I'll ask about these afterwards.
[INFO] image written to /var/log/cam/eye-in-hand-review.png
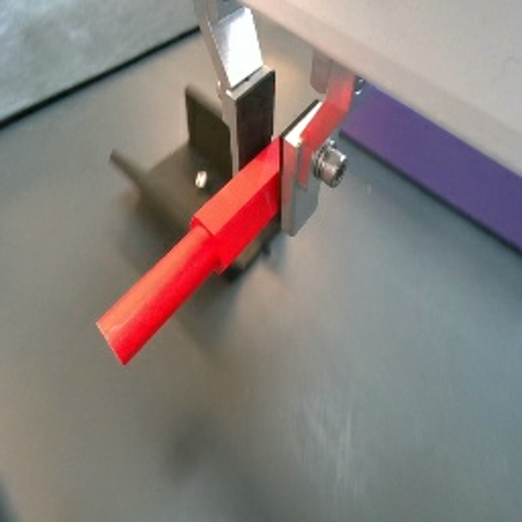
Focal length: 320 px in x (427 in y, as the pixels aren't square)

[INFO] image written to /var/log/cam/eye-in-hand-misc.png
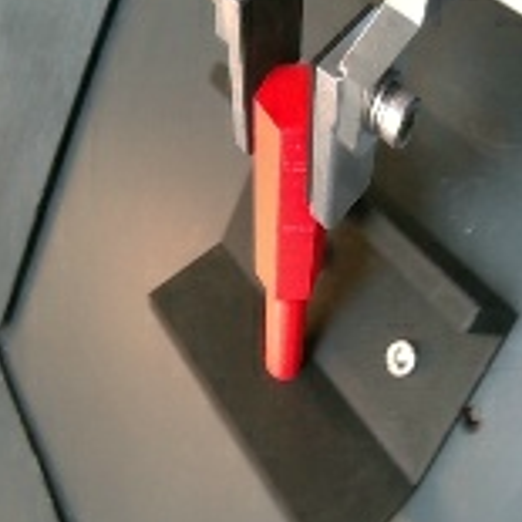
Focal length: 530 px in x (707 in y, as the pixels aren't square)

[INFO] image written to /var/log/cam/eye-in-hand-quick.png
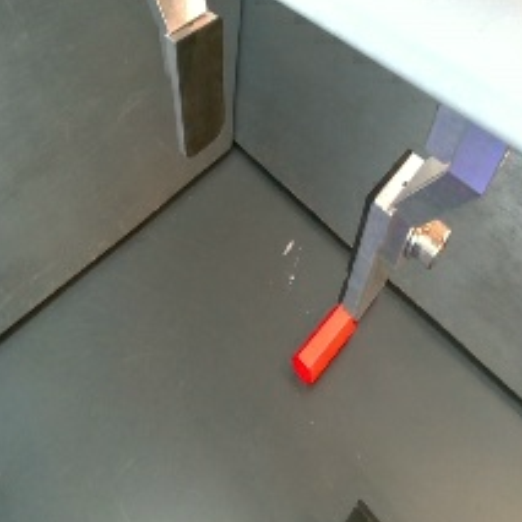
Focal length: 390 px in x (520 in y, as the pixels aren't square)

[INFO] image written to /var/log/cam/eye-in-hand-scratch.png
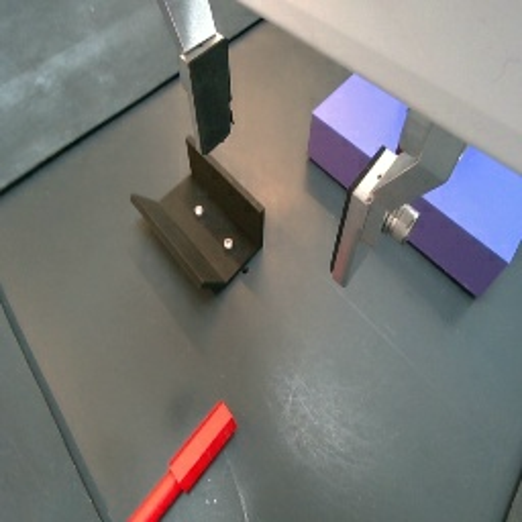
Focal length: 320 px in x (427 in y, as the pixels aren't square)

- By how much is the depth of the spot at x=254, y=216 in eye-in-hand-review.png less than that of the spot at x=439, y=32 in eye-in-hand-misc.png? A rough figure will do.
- 6 centimeters
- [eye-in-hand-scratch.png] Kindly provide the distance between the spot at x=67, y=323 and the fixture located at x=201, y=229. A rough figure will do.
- approx. 15 centimeters
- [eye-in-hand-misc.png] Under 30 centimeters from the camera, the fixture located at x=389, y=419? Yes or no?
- yes
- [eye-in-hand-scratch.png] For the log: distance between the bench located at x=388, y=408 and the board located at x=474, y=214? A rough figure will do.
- approx. 16 centimeters
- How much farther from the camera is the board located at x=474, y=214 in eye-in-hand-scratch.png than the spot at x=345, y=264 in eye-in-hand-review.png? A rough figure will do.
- 5 centimeters
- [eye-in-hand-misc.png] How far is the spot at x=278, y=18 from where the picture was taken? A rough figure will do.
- approx. 14 centimeters
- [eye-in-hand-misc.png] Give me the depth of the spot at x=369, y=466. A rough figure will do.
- approx. 19 centimeters
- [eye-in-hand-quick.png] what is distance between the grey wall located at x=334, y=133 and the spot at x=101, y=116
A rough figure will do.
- approx. 22 centimeters
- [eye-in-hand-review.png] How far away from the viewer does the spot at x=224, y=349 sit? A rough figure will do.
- approx. 22 centimeters
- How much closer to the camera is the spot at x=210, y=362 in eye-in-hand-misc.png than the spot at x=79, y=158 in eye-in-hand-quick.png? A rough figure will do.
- 13 centimeters
